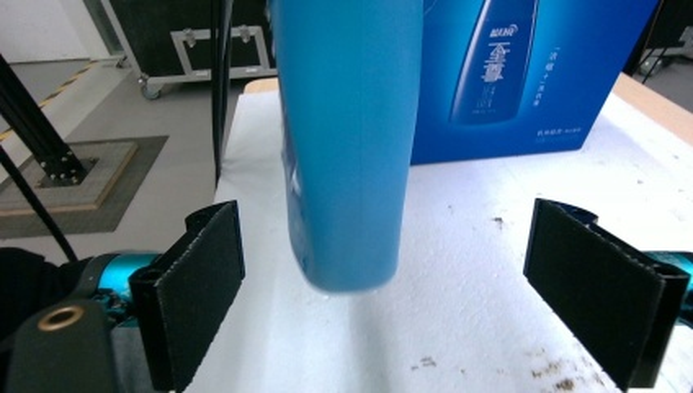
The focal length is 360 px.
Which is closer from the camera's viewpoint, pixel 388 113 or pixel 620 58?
pixel 388 113

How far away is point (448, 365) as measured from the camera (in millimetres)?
223

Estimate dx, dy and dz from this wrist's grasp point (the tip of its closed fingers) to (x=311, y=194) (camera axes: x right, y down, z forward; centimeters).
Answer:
(-2.0, -0.7, 0.7)

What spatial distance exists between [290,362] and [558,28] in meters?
0.327

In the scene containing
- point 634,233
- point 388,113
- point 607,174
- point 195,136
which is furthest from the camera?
point 195,136

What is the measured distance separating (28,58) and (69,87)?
0.700 m

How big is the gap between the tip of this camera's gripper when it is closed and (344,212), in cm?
1.3

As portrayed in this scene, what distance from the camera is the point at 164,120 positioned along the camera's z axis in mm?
1820

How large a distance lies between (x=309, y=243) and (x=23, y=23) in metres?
3.347

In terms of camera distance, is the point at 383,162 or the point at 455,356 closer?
the point at 383,162

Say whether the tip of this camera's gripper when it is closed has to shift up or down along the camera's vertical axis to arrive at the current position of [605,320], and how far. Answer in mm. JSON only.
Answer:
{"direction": "down", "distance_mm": 19}

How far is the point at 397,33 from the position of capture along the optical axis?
0.092 m

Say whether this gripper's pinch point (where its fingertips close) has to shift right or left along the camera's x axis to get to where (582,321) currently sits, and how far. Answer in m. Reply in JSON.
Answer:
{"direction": "right", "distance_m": 0.044}

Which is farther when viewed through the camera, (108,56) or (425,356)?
(108,56)

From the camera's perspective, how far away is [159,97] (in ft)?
6.660

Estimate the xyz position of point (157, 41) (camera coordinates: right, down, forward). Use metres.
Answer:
(-0.958, -0.782, 1.794)

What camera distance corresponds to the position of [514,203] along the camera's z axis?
324mm

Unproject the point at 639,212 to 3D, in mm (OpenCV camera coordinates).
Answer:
(257, 14, 309)

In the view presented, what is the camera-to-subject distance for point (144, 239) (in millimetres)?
1198

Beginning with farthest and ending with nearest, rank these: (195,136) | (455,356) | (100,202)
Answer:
1. (195,136)
2. (100,202)
3. (455,356)

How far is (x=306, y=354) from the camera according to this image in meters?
0.233

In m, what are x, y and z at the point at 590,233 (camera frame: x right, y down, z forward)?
(0.053, 0.008, 0.076)

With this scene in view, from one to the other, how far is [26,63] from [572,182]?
349.0 centimetres

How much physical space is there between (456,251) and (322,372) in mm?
140

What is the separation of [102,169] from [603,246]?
1788 millimetres

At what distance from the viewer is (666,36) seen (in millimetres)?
1837

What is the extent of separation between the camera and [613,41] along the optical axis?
30.0cm
